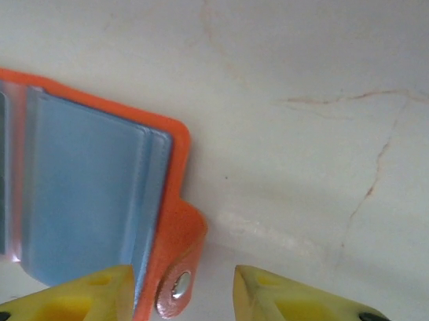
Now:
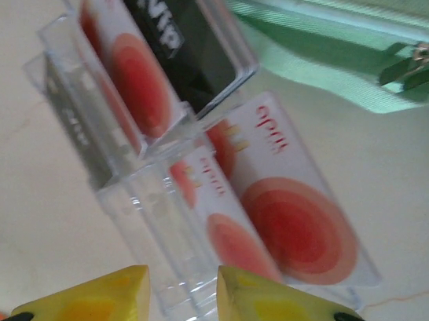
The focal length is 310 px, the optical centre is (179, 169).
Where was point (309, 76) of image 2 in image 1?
out of view
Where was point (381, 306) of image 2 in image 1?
out of view
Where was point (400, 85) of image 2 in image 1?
out of view
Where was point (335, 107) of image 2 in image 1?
out of view
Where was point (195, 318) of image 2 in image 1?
out of view
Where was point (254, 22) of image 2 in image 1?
out of view
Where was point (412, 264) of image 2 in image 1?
out of view
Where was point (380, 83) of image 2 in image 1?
out of view
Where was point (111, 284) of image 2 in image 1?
on the gripper
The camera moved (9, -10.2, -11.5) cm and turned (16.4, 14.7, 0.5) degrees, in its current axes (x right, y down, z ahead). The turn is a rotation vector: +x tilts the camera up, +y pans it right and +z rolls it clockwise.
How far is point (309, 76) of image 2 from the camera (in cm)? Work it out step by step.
Match in image 1: out of view, so can't triangulate
Estimated depth ≈ 18.7 cm
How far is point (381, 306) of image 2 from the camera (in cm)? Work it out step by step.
Match in image 1: out of view, so can't triangulate
Estimated depth ≈ 22.2 cm
